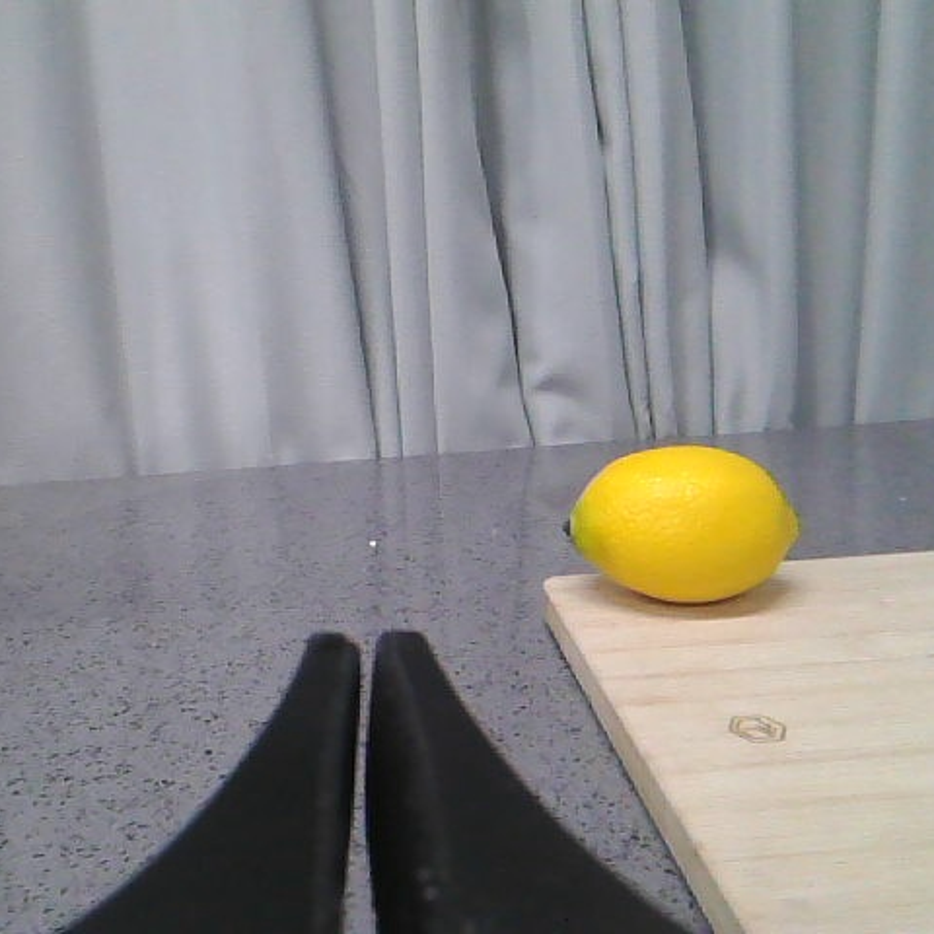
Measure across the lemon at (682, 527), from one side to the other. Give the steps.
True size ≈ 6.6 cm
Opposite edges: (657, 598), (712, 448)
Size in pixels = √((712 − 657)² + (598 − 448)²) = 160 px
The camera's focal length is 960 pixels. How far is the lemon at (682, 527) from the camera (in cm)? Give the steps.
Distance from the camera = focal length × true size / size in pixels = 960 × 6.6 / 160 = 39.6 cm
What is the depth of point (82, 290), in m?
0.726
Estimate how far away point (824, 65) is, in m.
0.724
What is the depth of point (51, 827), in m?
0.313
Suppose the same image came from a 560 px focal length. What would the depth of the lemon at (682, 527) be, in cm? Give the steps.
Distance from the camera = focal length × true size / size in pixels = 560 × 6.6 / 160 = 23.1 cm
